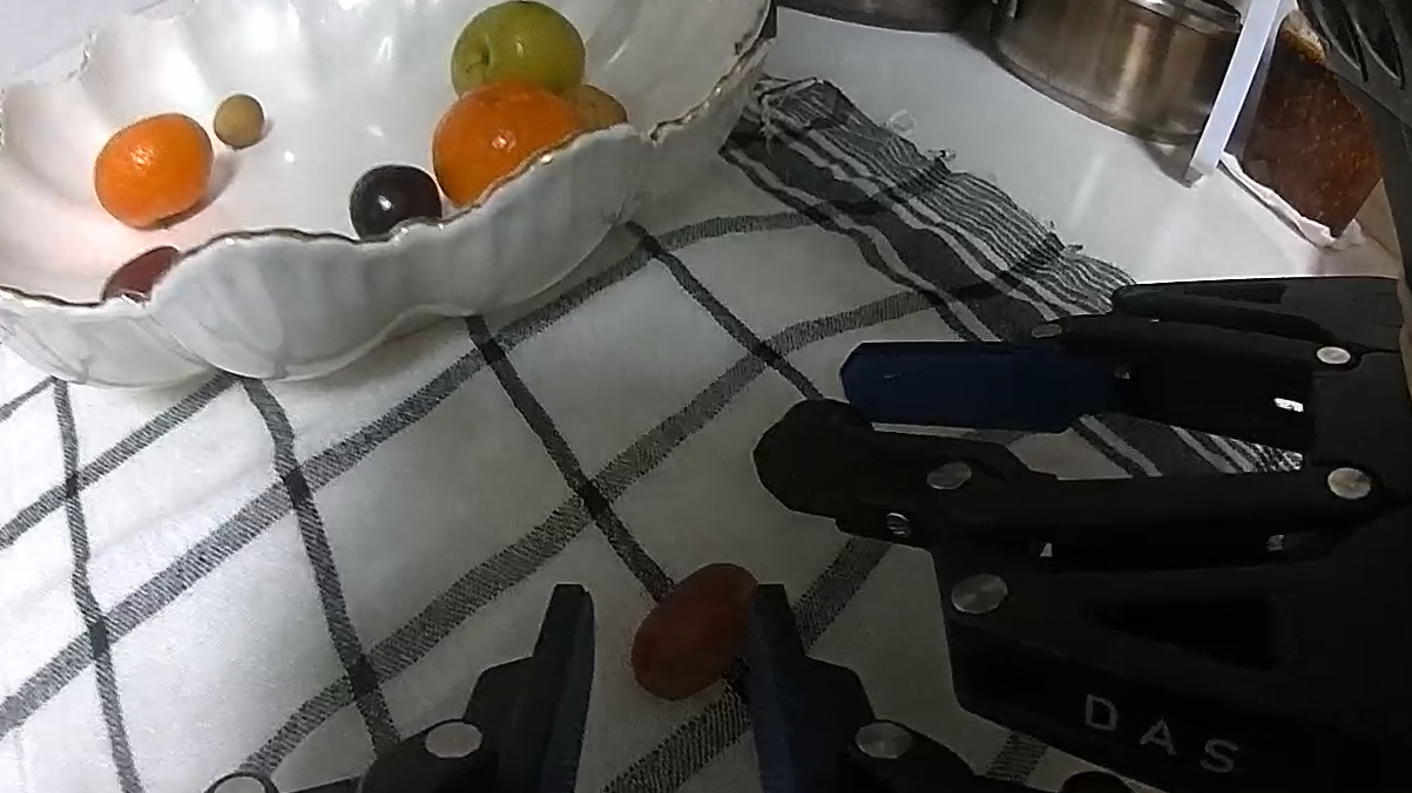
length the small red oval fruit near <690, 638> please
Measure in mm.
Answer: 29 mm
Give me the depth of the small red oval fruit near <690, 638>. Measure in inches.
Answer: 4.9 in
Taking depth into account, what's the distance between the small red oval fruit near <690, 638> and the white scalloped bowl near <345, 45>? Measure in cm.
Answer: 30.1 cm
